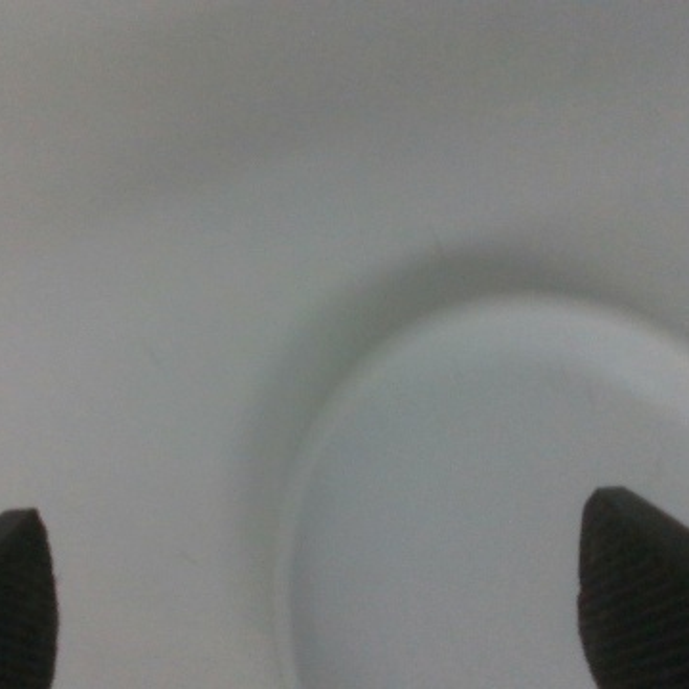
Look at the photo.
forward reach from the fingertips to the bowl at (546, 517)	0.153m
the bowl at (546, 517) L/R of the gripper	right
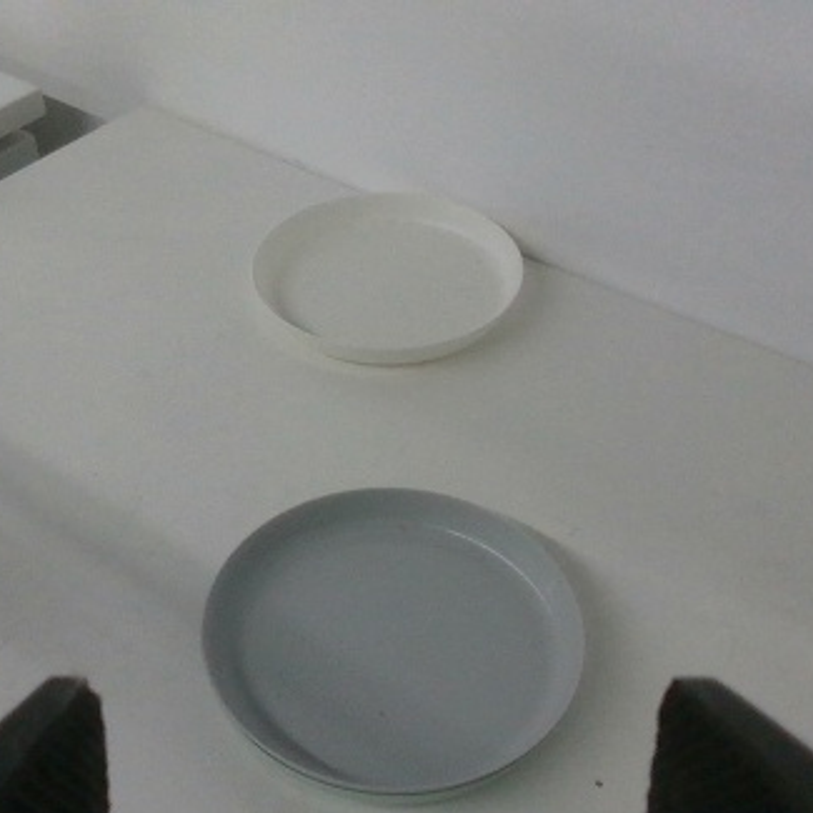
forward reach from the fingertips to the grey bowl at (393, 639)	0.395m
the grey bowl at (393, 639) L/R of the gripper	right
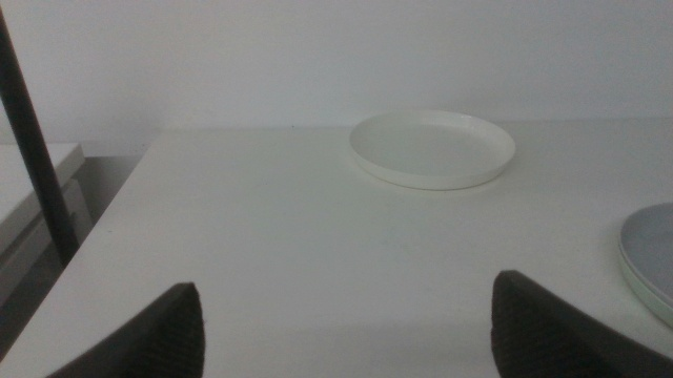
forward reach from the fingertips to the dark stand pole at (32, 137)	0.291m
the dark stand pole at (32, 137) L/R of the gripper	left
